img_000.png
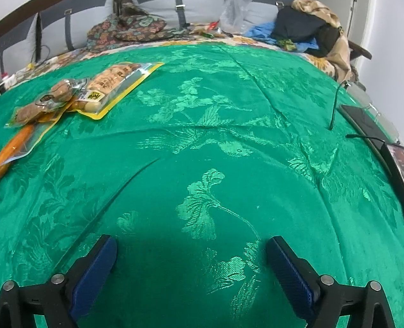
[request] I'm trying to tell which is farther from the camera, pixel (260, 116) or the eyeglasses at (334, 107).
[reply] It would be the eyeglasses at (334, 107).
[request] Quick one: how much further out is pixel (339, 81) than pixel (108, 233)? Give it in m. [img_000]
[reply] It's 0.664m farther away.
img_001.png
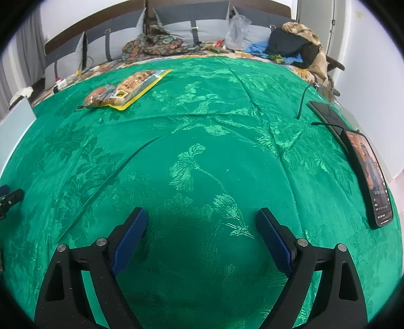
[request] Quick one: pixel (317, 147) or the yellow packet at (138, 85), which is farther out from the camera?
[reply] The yellow packet at (138, 85) is farther.
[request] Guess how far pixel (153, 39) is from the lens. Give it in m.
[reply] It's 0.815m away.
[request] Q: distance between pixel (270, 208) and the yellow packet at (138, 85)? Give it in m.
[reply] It's about 0.275m.
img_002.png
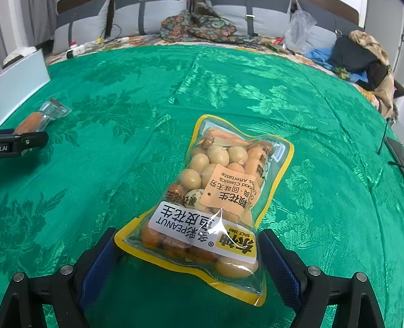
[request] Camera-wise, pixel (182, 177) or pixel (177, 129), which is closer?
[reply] It's pixel (182, 177).
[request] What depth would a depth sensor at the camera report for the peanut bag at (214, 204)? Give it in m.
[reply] I'd say 0.102m.
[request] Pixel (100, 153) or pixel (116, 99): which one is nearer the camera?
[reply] Going with pixel (100, 153).
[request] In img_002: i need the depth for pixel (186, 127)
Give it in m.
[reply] 0.190m, roughly.
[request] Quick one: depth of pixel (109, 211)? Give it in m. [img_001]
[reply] Close to 0.117m.
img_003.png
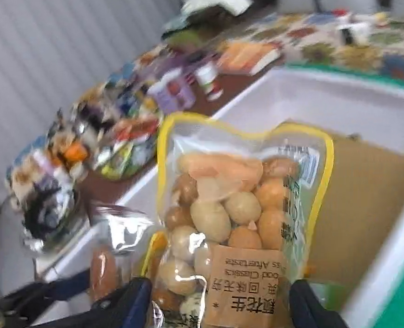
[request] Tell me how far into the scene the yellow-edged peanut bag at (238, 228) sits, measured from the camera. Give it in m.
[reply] Depth: 0.125m.
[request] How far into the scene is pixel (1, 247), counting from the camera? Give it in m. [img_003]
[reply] Its depth is about 1.965m.
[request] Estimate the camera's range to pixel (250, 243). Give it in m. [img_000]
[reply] The depth is 0.112m.
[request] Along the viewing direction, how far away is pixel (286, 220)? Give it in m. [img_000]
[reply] It's roughly 0.122m from the lens.
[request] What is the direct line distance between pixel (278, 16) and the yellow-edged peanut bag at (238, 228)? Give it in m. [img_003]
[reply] 1.535m
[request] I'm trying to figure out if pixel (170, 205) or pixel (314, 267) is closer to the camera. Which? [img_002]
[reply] Looks like pixel (314, 267).
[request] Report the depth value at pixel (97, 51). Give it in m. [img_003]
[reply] Close to 2.598m.
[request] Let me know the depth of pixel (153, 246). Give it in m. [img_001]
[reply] It's 0.102m away.
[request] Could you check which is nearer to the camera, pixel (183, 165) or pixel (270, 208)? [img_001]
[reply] Pixel (270, 208) is the nearer one.
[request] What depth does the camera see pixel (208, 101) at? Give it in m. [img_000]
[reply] Looks like 0.222m.
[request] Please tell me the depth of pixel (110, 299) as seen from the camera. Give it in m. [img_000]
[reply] 0.084m or so.
